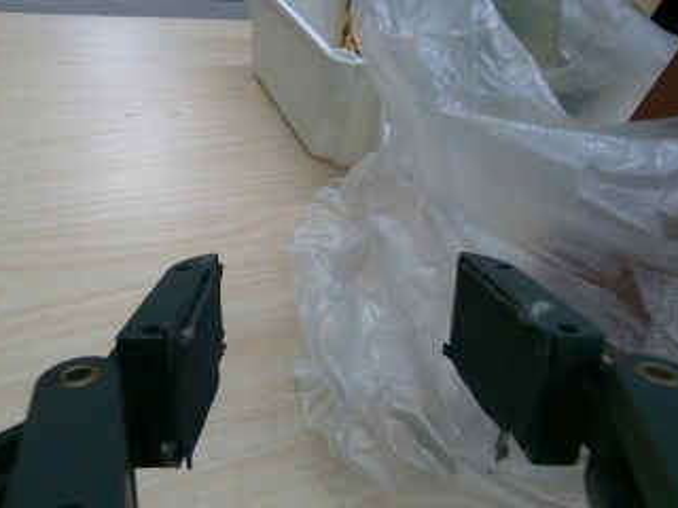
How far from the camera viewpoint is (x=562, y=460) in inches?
2.89

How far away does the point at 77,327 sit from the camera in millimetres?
190

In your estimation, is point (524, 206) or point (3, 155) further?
point (3, 155)

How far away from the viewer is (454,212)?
12.0cm

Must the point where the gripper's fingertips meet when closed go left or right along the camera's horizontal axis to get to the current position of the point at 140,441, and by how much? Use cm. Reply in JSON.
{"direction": "left", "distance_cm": 3.2}

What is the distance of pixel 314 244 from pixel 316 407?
0.078 m

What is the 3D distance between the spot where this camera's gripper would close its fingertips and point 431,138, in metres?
0.041

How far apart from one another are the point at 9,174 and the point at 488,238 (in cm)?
26.7

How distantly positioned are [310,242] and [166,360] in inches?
6.37

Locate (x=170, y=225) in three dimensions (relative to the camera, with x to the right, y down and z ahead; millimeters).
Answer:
(-93, -16, 247)

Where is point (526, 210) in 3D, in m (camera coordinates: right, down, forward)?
(0.043, -0.010, 0.110)

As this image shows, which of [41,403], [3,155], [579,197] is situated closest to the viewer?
[41,403]

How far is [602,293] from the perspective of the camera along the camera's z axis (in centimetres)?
11.1

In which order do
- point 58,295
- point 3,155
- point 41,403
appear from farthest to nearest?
point 3,155 → point 58,295 → point 41,403

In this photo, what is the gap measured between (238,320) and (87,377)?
151mm

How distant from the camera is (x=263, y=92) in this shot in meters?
0.386

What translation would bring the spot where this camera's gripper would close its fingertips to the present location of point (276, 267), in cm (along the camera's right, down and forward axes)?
(-3.5, 0.1, 13.0)

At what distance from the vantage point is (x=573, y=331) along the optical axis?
0.070m

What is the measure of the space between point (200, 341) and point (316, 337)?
0.354 feet

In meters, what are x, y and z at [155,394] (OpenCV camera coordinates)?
(-0.028, 0.022, 0.068)

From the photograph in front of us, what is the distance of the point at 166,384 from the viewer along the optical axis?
67 millimetres

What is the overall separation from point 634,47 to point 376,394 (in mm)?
212

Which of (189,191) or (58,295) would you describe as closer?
(58,295)

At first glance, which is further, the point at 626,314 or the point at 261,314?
the point at 261,314

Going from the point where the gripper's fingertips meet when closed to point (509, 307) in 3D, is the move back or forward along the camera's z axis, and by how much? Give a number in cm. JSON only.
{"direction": "back", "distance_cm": 3.4}

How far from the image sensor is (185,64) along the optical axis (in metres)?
0.395

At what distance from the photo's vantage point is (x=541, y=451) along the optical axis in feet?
0.241
